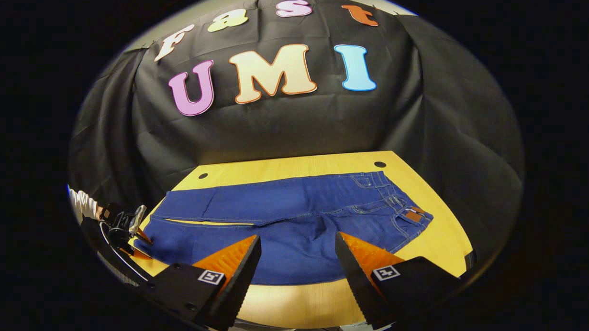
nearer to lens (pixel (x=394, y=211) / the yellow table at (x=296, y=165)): Pixel (x=394, y=211)
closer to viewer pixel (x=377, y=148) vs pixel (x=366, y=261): Pixel (x=366, y=261)
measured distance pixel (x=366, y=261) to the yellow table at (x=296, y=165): 60.2 cm
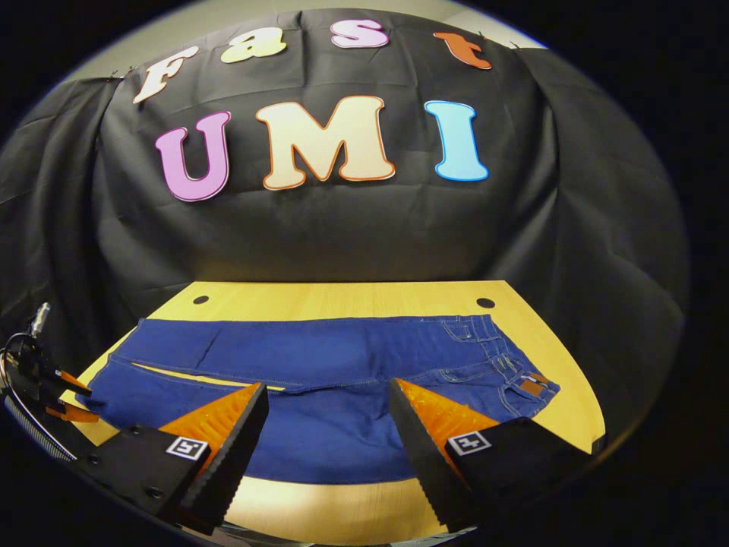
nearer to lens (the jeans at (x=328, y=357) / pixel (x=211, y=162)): The jeans at (x=328, y=357)
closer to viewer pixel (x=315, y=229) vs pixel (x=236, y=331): Pixel (x=236, y=331)
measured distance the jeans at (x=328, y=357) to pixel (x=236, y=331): 23.9 cm
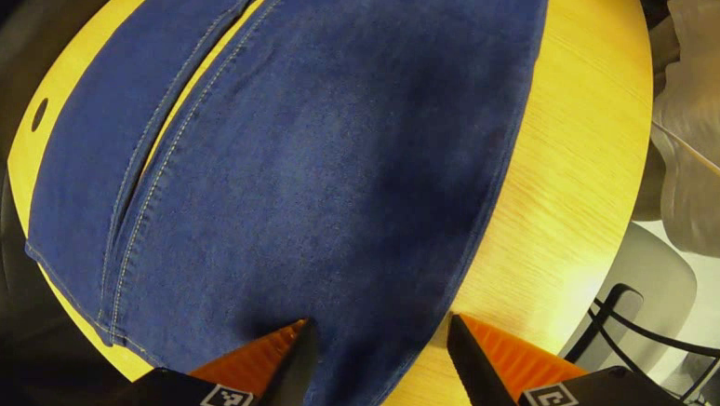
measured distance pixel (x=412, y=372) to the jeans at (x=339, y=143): 14.9 cm
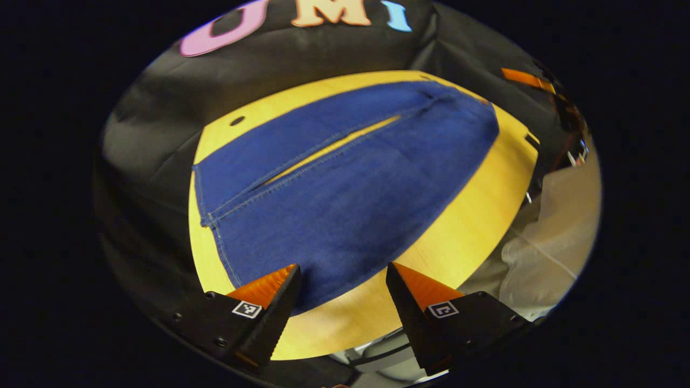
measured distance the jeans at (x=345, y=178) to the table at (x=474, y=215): 18.8 cm
